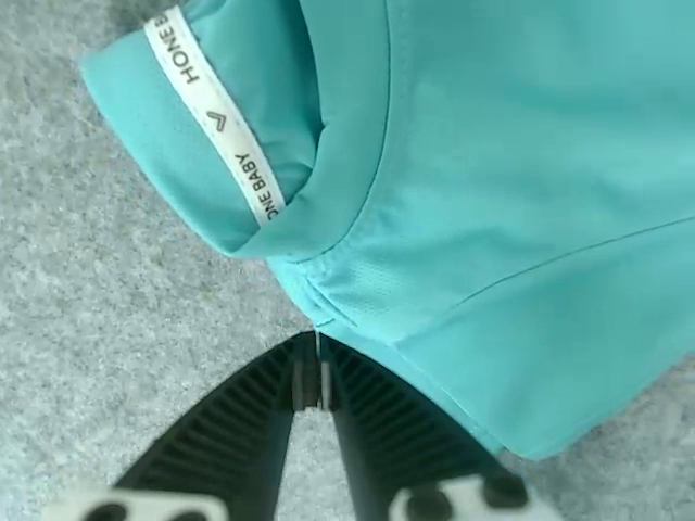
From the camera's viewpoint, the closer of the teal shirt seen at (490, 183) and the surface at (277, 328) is the teal shirt seen at (490, 183).
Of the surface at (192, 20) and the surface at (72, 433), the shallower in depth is the surface at (192, 20).
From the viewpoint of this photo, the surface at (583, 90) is 6 inches away.
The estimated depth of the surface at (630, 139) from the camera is 6 inches.
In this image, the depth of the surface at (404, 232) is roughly 6 inches.
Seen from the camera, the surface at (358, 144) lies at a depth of 5 inches.
